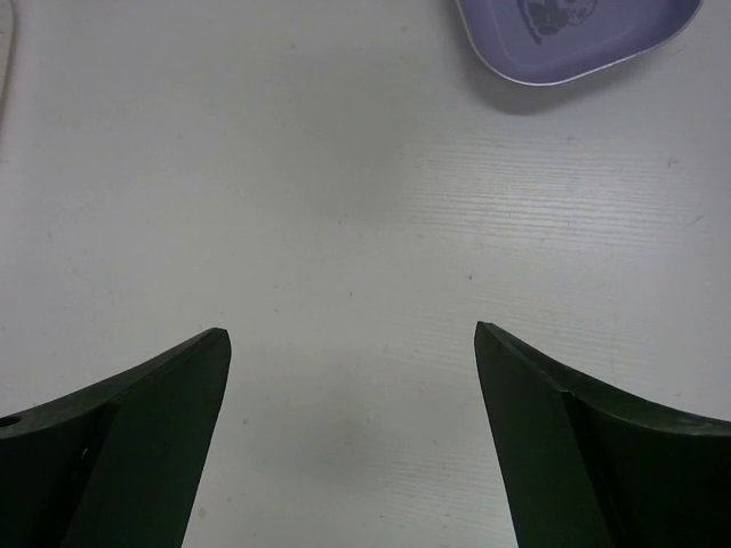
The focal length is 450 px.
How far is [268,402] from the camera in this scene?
13.57 inches

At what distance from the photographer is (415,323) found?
325 mm

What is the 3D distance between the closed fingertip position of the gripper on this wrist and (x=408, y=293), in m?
0.181

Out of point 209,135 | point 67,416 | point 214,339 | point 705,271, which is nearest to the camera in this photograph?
point 67,416

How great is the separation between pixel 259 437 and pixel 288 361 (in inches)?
2.52

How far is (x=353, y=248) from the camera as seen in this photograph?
0.334 metres

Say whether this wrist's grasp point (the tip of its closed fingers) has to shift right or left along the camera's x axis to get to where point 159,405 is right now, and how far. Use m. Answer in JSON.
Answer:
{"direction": "left", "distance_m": 0.041}

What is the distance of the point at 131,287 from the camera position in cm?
36.8

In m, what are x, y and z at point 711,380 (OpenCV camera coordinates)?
(0.223, 0.067, 0.290)

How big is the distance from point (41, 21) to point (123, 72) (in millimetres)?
97

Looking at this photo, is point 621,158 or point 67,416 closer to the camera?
point 67,416

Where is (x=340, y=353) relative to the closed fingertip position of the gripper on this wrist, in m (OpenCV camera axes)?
(-0.015, 0.037, 0.186)

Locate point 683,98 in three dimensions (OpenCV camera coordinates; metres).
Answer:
(0.209, -0.118, 0.295)

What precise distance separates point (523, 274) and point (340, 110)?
180 mm

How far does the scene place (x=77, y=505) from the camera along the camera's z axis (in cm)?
7.2

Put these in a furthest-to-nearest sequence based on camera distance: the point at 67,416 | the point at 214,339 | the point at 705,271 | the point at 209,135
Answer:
the point at 209,135 → the point at 705,271 → the point at 214,339 → the point at 67,416

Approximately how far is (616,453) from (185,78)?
0.396 metres

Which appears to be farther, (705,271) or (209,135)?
(209,135)

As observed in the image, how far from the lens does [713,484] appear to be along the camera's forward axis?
5.0 centimetres

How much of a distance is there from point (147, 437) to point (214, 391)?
0.039 meters

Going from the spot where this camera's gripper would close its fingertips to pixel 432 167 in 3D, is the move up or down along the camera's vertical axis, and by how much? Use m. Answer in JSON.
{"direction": "up", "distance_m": 0.098}

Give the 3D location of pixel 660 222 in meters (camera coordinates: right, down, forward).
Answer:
(0.194, -0.037, 0.296)

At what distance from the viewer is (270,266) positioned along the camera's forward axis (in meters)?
0.346

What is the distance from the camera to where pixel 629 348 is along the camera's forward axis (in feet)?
0.979

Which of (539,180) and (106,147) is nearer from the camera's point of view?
(539,180)

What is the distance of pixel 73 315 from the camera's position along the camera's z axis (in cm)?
37.8

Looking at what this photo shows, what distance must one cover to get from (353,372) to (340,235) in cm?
10.2
